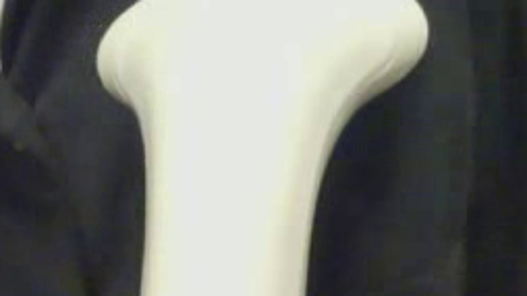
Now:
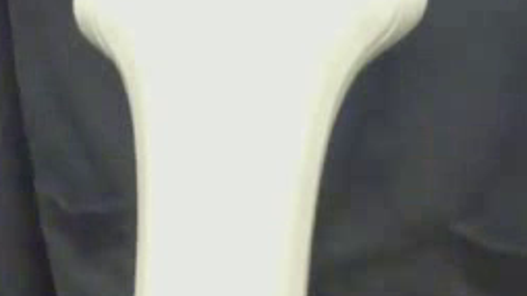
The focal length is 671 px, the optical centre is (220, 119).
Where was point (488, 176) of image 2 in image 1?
hidden
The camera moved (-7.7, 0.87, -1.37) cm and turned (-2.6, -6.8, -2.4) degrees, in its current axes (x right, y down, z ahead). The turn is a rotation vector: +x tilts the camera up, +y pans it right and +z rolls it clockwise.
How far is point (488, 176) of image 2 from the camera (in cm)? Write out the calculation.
In image 1: hidden, so can't triangulate
Estimated depth ≈ 28.4 cm
